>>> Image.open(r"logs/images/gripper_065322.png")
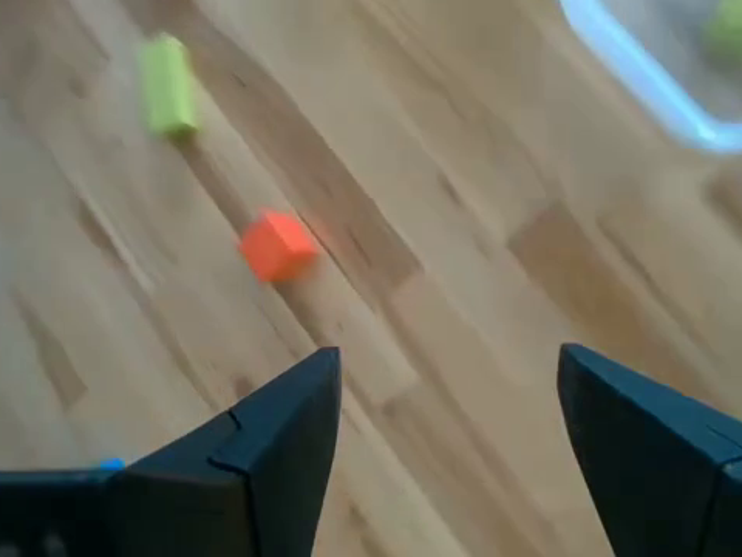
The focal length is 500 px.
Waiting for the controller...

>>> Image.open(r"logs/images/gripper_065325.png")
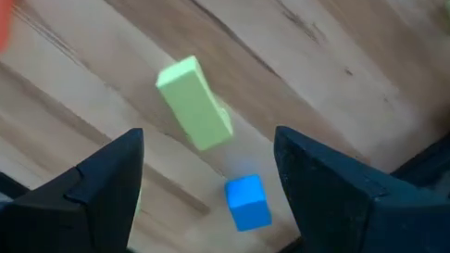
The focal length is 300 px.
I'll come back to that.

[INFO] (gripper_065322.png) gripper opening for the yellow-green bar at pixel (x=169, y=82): 0.036 m.
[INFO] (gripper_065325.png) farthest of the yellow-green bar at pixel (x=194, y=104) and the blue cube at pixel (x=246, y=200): The blue cube.
